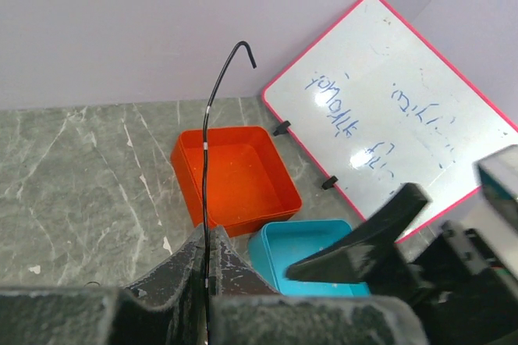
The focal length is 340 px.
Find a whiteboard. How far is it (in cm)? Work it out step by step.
Position in the image: (396, 124)
Endpoints: (317, 39), (464, 198)
Apparent size = √((464 - 317)² + (198 - 39)²) = 217 px
True size ≈ 41.4 cm
Distance from the camera = focal length × true size / apparent size = 340 × 41.4 / 217 = 64.9 cm
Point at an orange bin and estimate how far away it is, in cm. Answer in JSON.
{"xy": [253, 198], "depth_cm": 62.2}
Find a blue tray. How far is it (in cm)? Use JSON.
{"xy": [288, 241], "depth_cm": 60.2}
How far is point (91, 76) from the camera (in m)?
0.551
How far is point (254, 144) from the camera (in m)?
0.676
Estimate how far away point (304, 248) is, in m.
0.606
